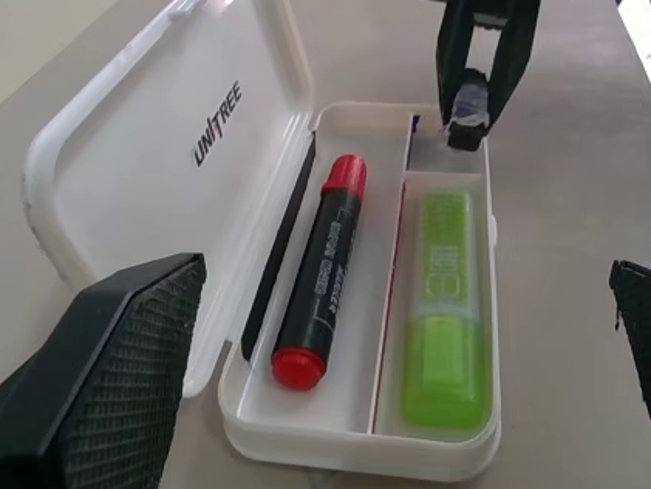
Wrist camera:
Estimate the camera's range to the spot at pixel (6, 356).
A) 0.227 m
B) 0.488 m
A

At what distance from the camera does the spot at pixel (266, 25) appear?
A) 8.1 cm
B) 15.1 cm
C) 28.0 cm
C

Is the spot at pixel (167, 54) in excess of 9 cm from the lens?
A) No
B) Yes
B

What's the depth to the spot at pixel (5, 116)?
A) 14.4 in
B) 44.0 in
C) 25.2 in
A

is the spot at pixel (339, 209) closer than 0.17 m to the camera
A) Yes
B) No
B

